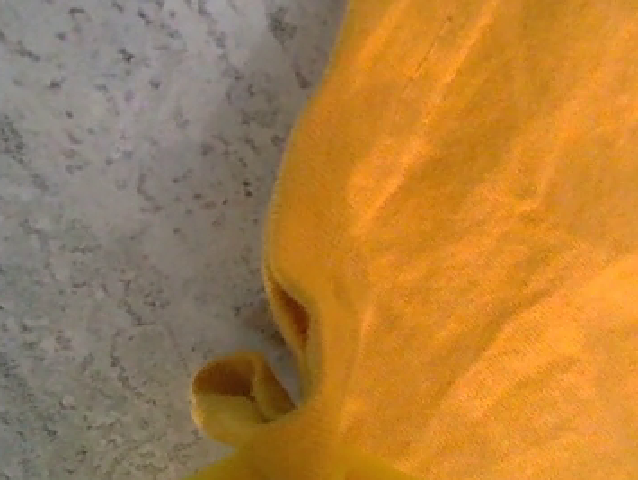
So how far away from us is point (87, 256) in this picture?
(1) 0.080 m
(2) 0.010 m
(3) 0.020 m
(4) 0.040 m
1

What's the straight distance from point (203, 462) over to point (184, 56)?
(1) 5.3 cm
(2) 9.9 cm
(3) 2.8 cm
1

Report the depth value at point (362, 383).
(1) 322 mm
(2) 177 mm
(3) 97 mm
3

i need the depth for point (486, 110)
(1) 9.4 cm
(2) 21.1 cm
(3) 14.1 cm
1

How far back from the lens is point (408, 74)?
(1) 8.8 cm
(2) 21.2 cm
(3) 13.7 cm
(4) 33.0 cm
1

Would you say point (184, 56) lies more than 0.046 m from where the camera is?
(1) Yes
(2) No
1

